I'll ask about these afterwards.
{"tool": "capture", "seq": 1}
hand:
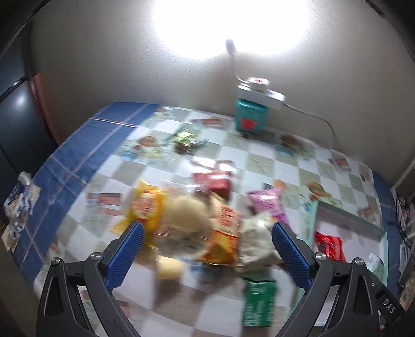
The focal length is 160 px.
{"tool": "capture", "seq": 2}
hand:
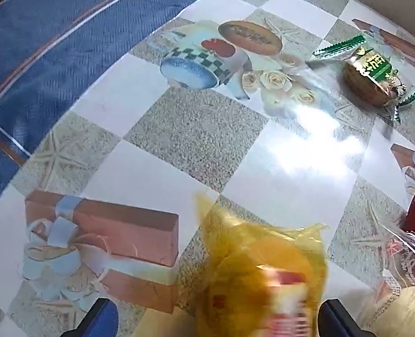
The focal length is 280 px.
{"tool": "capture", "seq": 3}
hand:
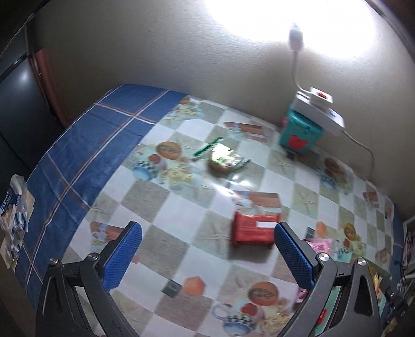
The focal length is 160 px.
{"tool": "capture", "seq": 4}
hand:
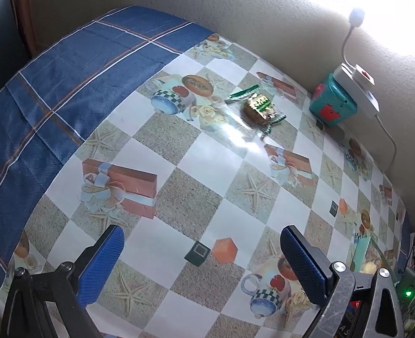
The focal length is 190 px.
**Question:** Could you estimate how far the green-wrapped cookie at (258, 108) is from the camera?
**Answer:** 26.4 cm

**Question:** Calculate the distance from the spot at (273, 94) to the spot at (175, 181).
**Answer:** 25.3 cm

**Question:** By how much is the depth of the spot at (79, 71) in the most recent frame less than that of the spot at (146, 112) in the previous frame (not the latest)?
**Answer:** 12.4 cm

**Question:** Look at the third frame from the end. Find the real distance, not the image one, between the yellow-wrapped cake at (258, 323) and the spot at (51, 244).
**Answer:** 11.3 cm

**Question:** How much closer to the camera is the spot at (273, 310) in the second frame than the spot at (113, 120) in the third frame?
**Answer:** 25.1 cm

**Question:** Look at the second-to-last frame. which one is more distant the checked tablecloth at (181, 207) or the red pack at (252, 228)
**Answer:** the checked tablecloth

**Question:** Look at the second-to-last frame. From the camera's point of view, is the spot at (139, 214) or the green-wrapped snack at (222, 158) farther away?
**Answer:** the green-wrapped snack at (222, 158)

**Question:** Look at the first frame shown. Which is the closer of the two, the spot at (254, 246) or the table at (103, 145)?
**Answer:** the spot at (254, 246)

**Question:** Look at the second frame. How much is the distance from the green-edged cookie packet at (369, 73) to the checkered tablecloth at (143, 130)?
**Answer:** 16.7 cm

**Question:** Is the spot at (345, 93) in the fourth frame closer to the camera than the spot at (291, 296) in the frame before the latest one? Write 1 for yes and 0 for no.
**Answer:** 0

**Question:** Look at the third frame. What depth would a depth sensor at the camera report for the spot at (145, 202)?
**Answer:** 24.1 cm

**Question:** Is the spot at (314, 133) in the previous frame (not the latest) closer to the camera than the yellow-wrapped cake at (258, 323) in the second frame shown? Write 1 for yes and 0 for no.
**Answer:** 0

